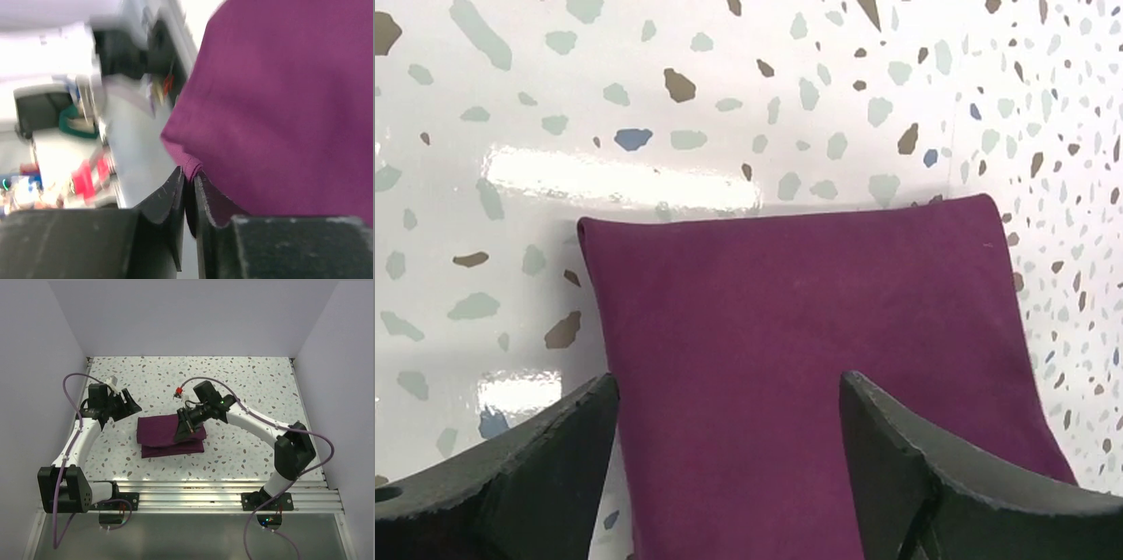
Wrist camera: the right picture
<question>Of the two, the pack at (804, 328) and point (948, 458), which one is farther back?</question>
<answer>the pack at (804, 328)</answer>
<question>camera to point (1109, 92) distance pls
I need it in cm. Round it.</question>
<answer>~50 centimetres</answer>
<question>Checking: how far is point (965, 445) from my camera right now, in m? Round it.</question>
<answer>~0.09 metres</answer>
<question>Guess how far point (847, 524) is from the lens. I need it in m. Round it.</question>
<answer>~0.29 metres</answer>
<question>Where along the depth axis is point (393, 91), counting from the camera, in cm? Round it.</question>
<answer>~22 centimetres</answer>
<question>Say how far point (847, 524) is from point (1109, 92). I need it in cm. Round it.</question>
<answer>~47 centimetres</answer>
